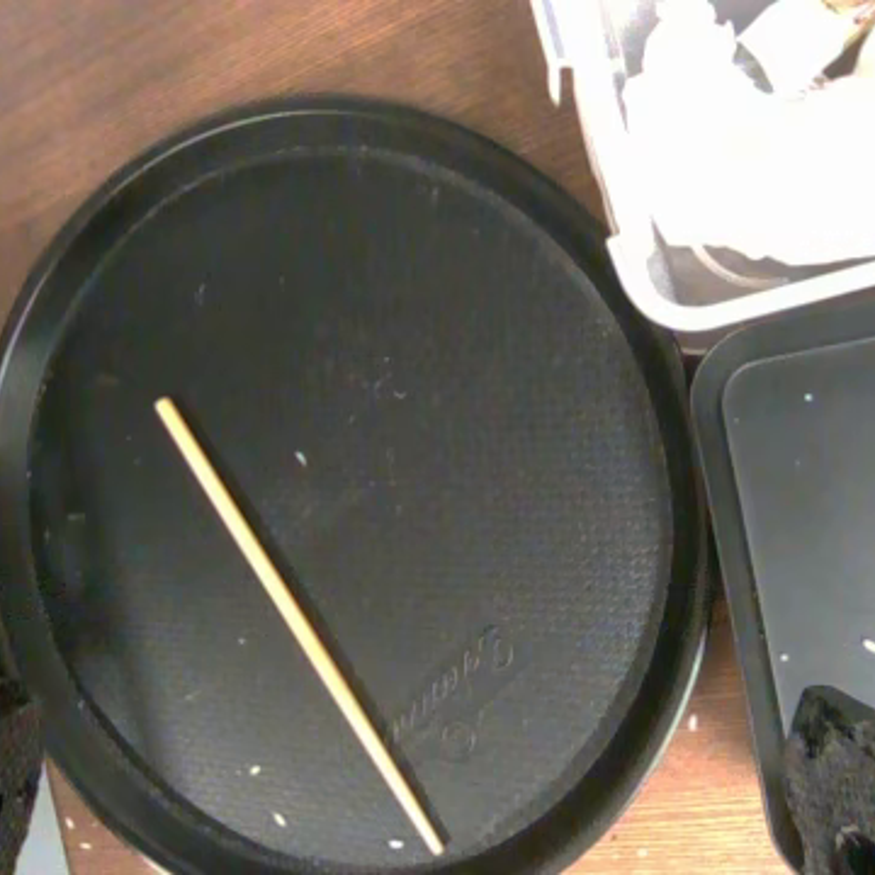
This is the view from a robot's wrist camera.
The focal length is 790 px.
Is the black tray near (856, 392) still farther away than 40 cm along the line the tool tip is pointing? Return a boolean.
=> false
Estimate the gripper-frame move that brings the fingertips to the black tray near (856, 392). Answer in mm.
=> Shift 154 mm right, 28 mm down and 184 mm forward.
